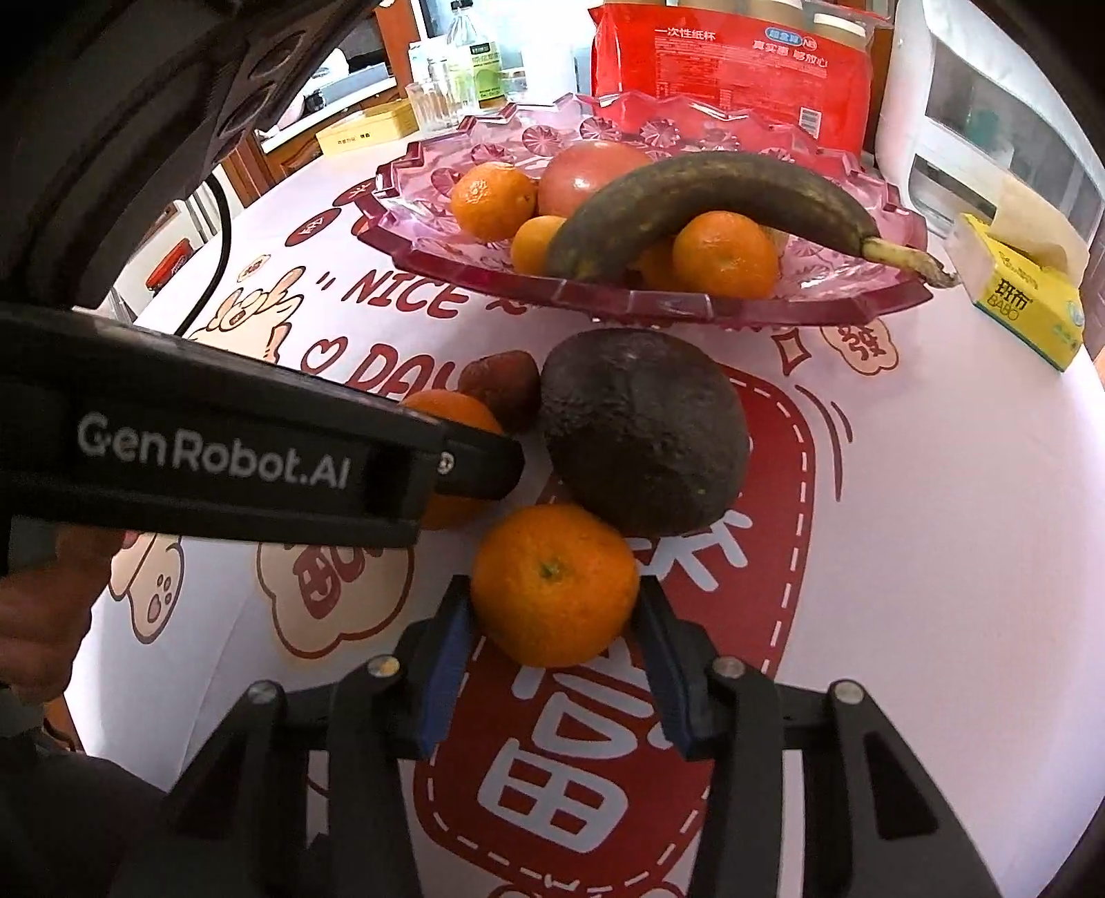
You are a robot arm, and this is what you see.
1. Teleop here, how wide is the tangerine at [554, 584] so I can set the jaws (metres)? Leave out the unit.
0.044
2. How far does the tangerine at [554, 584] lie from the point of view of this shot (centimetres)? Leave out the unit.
9.9
